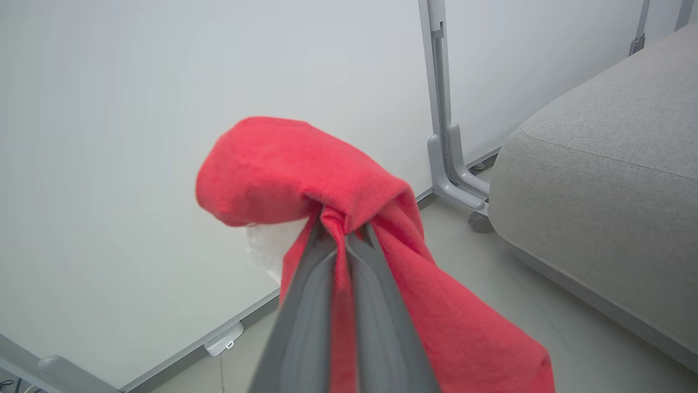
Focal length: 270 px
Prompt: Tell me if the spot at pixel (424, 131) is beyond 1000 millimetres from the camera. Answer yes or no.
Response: No

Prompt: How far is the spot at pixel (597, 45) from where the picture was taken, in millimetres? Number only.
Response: 954

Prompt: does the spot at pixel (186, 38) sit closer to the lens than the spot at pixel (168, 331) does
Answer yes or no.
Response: Yes

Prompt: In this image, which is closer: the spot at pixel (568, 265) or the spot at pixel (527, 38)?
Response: spot at pixel (568, 265)

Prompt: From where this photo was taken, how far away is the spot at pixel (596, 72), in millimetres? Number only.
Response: 1022

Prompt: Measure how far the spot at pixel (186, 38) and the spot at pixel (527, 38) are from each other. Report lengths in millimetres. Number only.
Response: 871

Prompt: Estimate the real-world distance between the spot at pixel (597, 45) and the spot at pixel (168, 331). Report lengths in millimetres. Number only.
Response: 1607

